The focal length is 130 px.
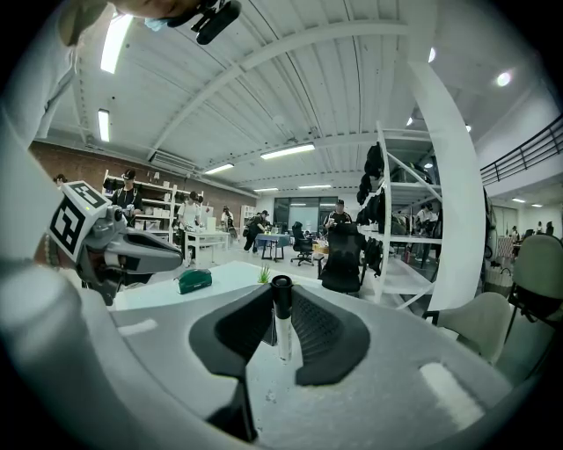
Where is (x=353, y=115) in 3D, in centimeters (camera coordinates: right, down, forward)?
(114.1, -168.9, 163.4)

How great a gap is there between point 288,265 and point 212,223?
6.585ft

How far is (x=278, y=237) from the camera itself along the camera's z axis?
129.98 inches

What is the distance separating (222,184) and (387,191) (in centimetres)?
502.7

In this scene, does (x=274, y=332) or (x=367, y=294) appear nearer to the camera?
(x=274, y=332)

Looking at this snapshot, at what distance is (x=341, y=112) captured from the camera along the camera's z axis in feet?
5.358

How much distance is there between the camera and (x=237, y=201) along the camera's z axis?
17.654 ft

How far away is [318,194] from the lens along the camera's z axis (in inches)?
178.13

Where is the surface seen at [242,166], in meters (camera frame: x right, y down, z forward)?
(-1.240, -1.717, 3.906)

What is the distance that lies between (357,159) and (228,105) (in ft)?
10.196

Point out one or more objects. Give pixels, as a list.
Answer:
- white pen (281, 321)

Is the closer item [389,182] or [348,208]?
[389,182]

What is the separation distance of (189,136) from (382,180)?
359.9 cm

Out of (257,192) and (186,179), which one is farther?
(257,192)

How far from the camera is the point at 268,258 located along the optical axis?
367.0cm

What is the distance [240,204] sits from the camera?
548.8 cm

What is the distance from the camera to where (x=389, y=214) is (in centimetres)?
79.0

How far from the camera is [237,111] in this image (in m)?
1.745
